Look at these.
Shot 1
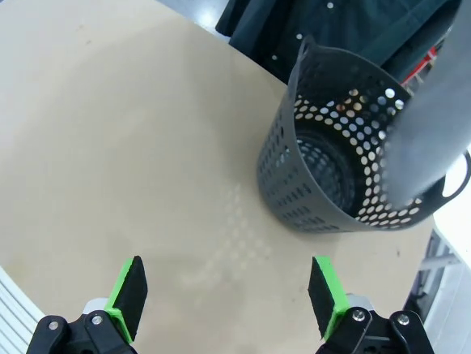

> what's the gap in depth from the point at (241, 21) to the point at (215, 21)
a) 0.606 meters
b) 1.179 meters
b
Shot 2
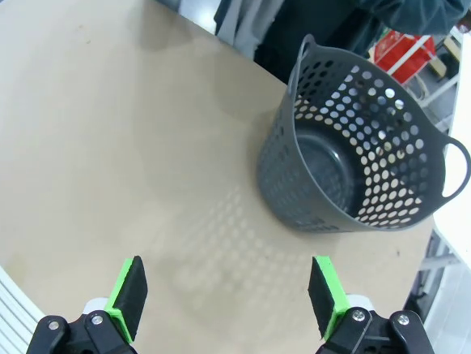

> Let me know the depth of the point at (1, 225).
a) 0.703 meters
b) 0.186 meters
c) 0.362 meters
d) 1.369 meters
c
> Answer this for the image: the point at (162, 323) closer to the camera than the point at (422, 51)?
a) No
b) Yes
b
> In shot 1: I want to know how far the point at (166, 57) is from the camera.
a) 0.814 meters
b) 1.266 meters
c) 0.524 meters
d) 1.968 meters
c
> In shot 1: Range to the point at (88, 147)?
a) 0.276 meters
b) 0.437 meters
b
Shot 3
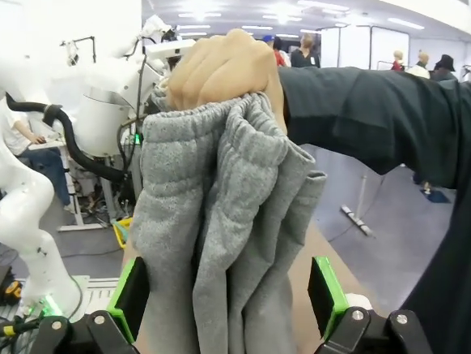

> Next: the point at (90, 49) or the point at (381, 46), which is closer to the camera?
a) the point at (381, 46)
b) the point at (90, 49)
b
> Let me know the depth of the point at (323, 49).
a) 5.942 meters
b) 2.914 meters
a
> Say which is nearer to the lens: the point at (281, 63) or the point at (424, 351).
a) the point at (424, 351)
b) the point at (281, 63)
a
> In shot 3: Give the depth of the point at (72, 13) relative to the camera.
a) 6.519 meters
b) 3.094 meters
b
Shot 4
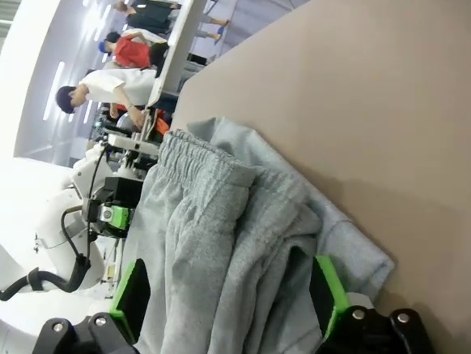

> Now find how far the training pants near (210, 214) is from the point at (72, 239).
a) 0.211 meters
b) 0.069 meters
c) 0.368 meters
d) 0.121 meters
c
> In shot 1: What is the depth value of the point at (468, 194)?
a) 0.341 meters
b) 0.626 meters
b
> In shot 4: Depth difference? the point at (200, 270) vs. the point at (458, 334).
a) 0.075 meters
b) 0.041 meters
a
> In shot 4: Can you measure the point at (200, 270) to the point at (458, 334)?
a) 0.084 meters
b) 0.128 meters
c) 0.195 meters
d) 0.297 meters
b
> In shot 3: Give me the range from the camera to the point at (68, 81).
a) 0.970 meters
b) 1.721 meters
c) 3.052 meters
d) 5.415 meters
c
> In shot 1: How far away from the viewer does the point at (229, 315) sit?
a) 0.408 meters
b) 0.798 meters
a
